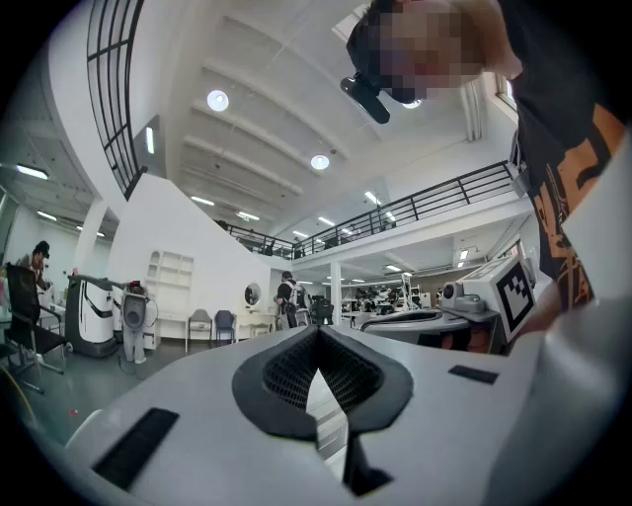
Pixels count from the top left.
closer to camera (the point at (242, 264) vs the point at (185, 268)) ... the point at (185, 268)
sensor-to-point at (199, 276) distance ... 2.78 metres
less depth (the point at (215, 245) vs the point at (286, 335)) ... the point at (286, 335)
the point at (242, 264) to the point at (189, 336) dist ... 2.15 metres
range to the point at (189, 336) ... 2.25 metres
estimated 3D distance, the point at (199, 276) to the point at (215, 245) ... 0.85 metres
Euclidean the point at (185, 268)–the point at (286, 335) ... 3.70 metres
